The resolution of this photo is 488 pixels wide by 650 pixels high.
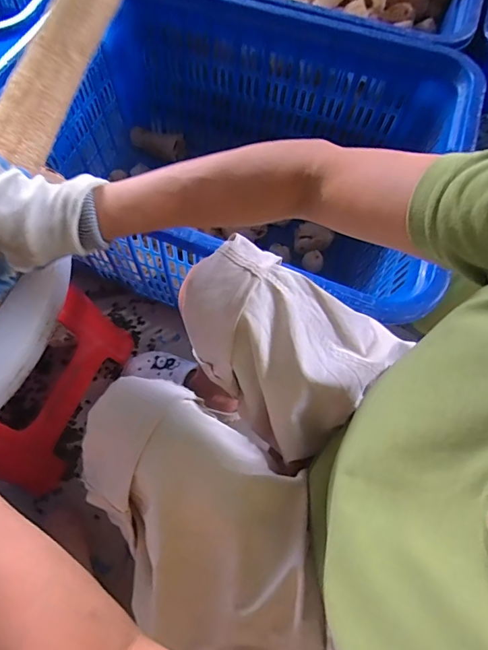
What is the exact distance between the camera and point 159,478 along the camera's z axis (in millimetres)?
366

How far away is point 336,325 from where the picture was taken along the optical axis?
0.470 m

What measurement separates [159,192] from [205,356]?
0.220 m

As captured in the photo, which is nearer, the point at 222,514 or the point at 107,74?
the point at 222,514

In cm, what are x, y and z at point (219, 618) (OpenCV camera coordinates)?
(-2.6, 27.3, 40.4)

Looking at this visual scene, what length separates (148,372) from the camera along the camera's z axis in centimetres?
83.8

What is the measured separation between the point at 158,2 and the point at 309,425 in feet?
3.076

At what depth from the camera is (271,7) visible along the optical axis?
79.0 cm

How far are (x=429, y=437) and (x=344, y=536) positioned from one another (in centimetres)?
9.2

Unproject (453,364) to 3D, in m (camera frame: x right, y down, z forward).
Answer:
(0.126, 0.023, 0.268)

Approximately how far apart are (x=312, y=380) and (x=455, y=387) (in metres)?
0.182

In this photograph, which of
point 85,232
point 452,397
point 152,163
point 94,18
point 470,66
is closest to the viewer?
point 452,397

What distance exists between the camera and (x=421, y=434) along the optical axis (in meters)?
0.275

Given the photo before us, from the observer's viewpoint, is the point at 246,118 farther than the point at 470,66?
Yes

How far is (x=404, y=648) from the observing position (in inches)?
8.67

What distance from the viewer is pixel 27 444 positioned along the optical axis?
682 mm

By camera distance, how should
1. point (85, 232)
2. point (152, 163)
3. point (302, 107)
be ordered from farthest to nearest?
point (152, 163), point (302, 107), point (85, 232)

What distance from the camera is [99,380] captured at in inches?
34.69

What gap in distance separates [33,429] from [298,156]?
2.027ft

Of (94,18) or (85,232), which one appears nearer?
(85,232)

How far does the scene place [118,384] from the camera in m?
0.417

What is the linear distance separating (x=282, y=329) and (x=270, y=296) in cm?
3.6

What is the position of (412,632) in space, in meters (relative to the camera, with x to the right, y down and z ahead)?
(0.080, 0.149, 0.221)
